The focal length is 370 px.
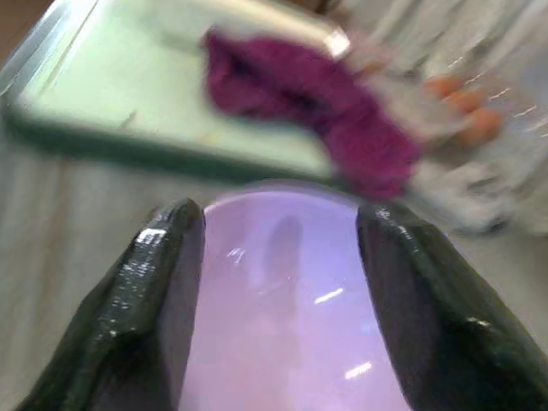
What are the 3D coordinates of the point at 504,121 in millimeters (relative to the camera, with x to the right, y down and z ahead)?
(313, -114, 493)

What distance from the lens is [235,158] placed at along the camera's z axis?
0.255m

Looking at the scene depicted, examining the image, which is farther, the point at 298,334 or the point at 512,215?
the point at 512,215

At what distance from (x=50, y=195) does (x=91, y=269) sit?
5.8 centimetres

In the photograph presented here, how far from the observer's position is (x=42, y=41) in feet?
0.881

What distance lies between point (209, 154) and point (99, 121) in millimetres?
73

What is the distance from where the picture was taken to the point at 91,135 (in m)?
0.222

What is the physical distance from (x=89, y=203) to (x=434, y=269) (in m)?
0.199

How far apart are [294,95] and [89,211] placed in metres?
0.175

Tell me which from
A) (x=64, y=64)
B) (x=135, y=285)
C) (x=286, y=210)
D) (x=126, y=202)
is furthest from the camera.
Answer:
(x=64, y=64)

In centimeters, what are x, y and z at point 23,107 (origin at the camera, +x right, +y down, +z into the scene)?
(-15.1, -5.9, 21.8)

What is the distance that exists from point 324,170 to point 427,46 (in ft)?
2.308

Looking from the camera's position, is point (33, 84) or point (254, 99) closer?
point (33, 84)

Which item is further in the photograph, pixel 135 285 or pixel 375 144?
pixel 375 144

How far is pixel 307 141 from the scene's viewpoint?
313 mm

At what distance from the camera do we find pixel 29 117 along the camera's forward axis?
0.711ft

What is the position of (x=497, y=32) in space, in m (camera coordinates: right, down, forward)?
(0.412, -0.319, 0.665)

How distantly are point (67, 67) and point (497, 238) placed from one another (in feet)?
1.238

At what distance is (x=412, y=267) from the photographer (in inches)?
2.69

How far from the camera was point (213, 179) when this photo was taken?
9.84 inches

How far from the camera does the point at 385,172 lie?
29.3 centimetres

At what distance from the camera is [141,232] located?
7.3cm

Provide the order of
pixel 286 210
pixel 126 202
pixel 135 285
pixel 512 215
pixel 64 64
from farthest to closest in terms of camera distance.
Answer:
1. pixel 512 215
2. pixel 64 64
3. pixel 126 202
4. pixel 286 210
5. pixel 135 285
